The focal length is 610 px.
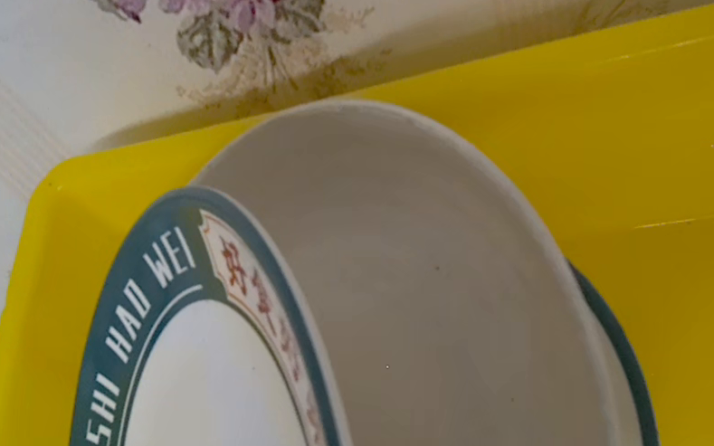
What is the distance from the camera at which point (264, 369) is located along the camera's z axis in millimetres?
125

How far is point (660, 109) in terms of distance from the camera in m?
0.196

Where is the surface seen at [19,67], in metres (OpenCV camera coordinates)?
(-0.134, -0.056, 0.254)

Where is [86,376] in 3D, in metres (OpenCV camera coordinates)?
(-0.080, 0.044, 0.177)

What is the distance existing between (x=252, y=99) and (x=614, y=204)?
0.518ft

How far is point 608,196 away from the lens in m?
0.232

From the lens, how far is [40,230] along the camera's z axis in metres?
0.234

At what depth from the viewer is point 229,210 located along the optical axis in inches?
4.55

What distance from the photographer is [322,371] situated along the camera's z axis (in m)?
0.091

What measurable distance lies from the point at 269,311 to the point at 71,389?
0.154 m

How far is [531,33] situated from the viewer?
277 millimetres

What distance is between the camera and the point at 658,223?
24.4 centimetres

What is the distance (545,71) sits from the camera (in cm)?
18.9

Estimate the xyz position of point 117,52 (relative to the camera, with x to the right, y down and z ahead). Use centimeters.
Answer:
(-9.5, -6.2, 25.5)
